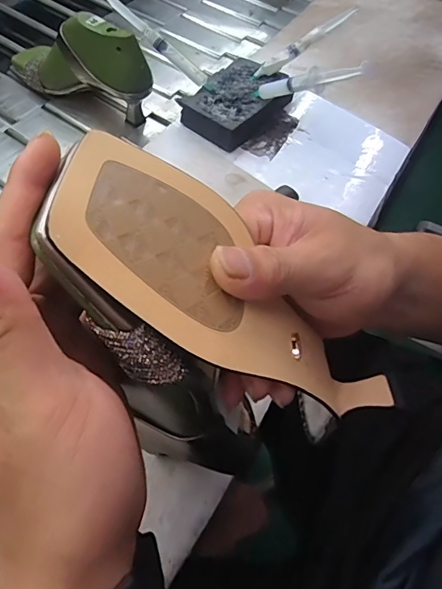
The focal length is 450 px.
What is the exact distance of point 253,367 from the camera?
0.199 metres

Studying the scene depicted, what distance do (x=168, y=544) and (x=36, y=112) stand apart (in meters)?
0.519

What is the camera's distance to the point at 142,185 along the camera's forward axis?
0.190 m

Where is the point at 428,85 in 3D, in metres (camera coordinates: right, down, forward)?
(0.292, -0.295, 0.591)

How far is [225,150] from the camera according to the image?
489 mm

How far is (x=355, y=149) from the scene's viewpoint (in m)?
0.512

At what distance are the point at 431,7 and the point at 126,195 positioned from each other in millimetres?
772

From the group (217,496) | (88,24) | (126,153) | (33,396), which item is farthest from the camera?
(88,24)

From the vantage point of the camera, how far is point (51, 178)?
171 millimetres

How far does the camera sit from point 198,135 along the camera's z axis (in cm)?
49.2

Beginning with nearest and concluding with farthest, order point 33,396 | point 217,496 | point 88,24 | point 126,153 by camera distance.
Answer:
point 33,396 → point 126,153 → point 217,496 → point 88,24

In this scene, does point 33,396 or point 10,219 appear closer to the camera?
point 33,396

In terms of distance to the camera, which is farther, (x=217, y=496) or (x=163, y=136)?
(x=163, y=136)

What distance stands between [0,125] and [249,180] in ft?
1.129

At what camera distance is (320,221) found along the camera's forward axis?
228mm

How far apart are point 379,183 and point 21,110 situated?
47.2 centimetres

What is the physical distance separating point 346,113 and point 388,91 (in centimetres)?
7.5

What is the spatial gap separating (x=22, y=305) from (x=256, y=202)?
0.430 ft

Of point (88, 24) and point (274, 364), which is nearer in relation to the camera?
point (274, 364)

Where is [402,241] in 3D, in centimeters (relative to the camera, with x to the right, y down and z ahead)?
(10.6, -3.4, 26.6)

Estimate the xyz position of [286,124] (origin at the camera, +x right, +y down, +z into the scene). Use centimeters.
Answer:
(7.9, -21.0, 51.7)

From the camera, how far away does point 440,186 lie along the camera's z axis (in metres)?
1.649

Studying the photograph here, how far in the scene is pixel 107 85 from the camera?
1.665ft
